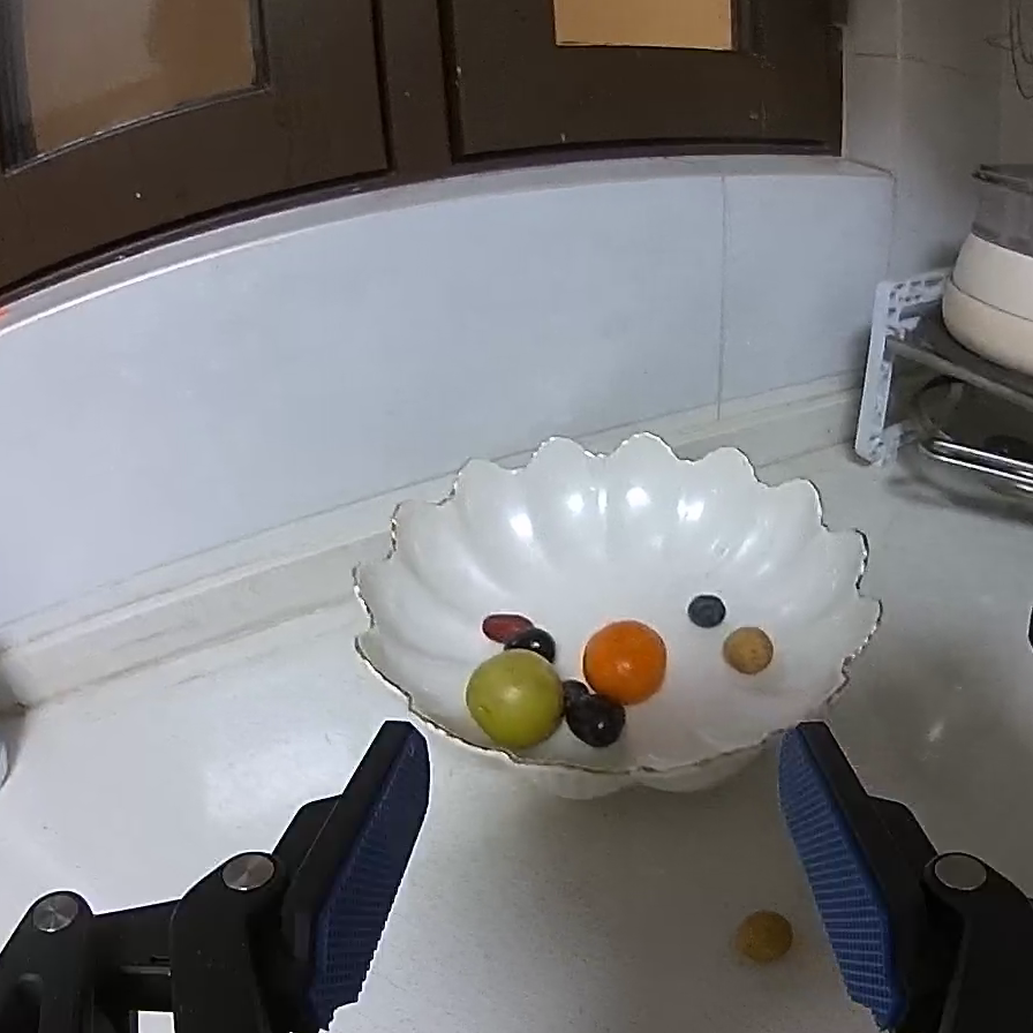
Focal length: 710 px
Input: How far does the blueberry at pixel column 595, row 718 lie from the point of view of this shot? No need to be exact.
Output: 35 cm
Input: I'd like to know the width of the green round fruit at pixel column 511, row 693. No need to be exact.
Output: 5 cm
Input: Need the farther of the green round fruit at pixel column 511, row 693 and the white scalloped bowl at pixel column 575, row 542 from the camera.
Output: the white scalloped bowl
